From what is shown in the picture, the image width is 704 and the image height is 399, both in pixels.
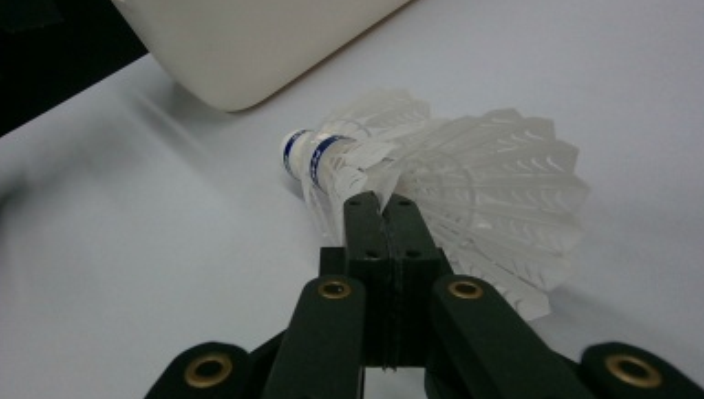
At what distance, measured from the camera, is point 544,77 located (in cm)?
20.0

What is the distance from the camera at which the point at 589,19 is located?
0.732 ft

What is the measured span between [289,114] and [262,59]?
1.53 inches

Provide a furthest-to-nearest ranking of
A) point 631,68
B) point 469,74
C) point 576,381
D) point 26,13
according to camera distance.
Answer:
point 26,13 → point 469,74 → point 631,68 → point 576,381

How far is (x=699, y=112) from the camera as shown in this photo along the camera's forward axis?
0.156 metres

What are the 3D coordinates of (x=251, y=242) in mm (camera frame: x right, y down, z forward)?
(-47, 20, 186)

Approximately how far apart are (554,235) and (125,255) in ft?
0.671

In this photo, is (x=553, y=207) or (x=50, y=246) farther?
(x=50, y=246)

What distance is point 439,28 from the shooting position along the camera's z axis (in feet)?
0.891

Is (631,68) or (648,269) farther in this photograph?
(631,68)

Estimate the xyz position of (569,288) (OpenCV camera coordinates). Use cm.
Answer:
(6.0, 2.4, 11.0)

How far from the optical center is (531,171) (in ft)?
0.371

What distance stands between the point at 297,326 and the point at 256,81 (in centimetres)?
22.7

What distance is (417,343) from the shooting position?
78 millimetres

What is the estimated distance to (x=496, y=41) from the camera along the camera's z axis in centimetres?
23.8

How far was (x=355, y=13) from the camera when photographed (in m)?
0.279

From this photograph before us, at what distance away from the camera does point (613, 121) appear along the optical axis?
0.167 m

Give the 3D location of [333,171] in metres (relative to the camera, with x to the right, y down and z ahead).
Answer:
(-0.007, -0.011, 0.148)

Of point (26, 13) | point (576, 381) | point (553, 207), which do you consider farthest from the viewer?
point (26, 13)

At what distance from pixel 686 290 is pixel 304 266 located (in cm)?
12.6

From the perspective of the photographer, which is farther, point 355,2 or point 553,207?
point 355,2

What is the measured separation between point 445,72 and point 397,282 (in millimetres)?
185

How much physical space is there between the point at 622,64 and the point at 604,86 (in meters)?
0.019
